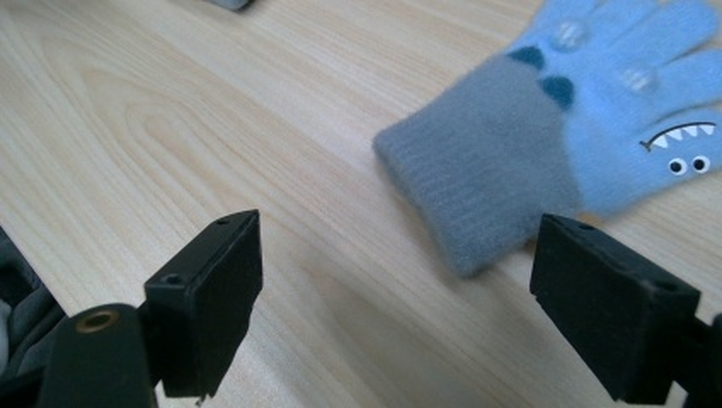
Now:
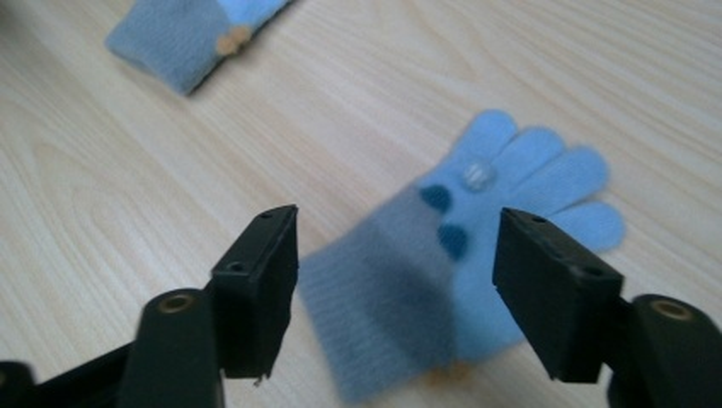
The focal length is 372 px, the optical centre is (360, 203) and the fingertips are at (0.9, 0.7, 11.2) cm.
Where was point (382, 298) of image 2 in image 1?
[487, 150]
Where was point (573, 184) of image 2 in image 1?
[681, 32]
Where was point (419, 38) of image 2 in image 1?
out of view
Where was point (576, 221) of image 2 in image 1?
[693, 67]
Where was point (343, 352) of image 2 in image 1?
[452, 206]
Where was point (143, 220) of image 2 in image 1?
[203, 126]
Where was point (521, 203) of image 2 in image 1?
[625, 55]
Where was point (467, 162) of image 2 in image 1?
[555, 25]
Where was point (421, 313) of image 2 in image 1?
[535, 163]
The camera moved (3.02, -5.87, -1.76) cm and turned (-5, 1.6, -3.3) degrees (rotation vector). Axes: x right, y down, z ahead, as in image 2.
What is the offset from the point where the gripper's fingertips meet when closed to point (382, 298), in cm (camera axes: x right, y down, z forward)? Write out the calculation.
In image 1: (487, 150)
Lens distortion: small
With the camera's turn undone = (487, 150) rotated by (5, -1.6, 3.3) degrees = (481, 124)
Parallax in y = 124 - 298 = -174 px
Pixels from centre = 124 - 203 = -79 px
Depth = (focal length * move down - pixels from centre * move ahead) / parallax = (372 * (-5.87) - (-79) * (-1.76)) / (-174) = (-2183.64 - 139.04) / (-174) = -2322.68 / (-174) = 13.3 cm
Right of the camera = (x - centre x) * depth / focal length = (382 - 360) * 13.3 / 372 = 0.8 cm
Down from the camera = (y - centre y) * depth / focal length = (298 - 203) * 13.3 / 372 = 3.4 cm
From the fingertips = (right, down, depth) - fingertips = (0.8, 3.4, 13.3) - (0.9, 0.7, 11.2) = (-0.1, 2.7, 2.1) cm
Is that point where the fingertips would close? no
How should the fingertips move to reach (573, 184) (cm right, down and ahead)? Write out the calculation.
In image 1: (681, 32)
Lens distortion: small
With the camera's turn undone = (681, 32) rotated by (5, -1.6, 3.3) degrees = (687, 15)
Parallax in y = 15 - 184 = -169 px
Pixels from centre = 15 - 203 = -188 px
Depth = (focal length * move down - pixels from centre * move ahead) / parallax = (372 * (-5.87) - (-188) * (-1.76)) / (-169) = (-2183.64 - 330.88) / (-169) = -2514.52 / (-169) = 14.9 cm
Right of the camera = (x - centre x) * depth / focal length = (573 - 360) * 14.9 / 372 = 8.5 cm
Down from the camera = (y - centre y) * depth / focal length = (184 - 203) * 14.9 / 372 = -0.8 cm
From the fingertips = (right, down, depth) - fingertips = (8.5, -0.8, 14.9) - (0.9, 0.7, 11.2) = (7.6, -1.5, 3.7) cm
Is that point where the fingertips would close? no
